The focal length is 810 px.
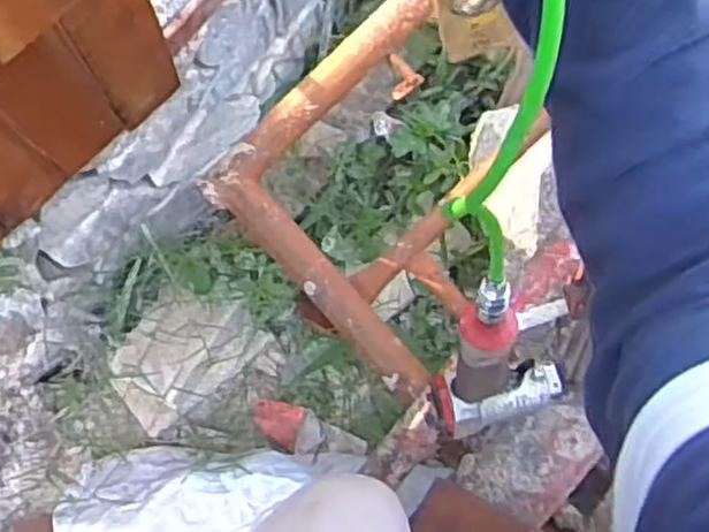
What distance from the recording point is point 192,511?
995 mm

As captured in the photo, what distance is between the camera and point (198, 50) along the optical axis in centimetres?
89.8

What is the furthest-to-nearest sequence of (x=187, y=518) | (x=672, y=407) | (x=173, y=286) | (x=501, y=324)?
(x=173, y=286)
(x=187, y=518)
(x=501, y=324)
(x=672, y=407)

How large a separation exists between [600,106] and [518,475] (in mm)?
516

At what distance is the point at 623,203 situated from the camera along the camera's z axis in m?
0.351

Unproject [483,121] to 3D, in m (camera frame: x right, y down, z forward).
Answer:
(0.163, -0.181, 1.009)

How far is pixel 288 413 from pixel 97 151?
0.427m

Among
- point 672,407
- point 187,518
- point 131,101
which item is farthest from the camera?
point 187,518

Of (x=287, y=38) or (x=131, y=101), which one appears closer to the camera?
(x=131, y=101)

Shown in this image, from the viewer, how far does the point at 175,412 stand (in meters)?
1.102

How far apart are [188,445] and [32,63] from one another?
0.616 meters

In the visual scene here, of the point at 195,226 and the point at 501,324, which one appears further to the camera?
the point at 195,226

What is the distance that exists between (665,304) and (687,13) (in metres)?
0.122

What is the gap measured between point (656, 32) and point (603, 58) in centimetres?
2.3

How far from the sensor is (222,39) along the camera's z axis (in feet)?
3.052

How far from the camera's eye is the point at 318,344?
1099 mm

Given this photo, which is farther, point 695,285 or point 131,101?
point 131,101

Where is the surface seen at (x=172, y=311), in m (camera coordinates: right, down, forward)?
(-0.244, 0.061, 1.099)

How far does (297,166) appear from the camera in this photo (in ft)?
3.844

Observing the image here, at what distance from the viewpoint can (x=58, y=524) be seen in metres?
1.042

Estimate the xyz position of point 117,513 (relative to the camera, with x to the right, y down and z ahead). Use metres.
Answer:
(-0.295, 0.309, 1.029)

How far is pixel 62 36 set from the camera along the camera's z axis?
0.645 metres

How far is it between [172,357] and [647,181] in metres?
0.837
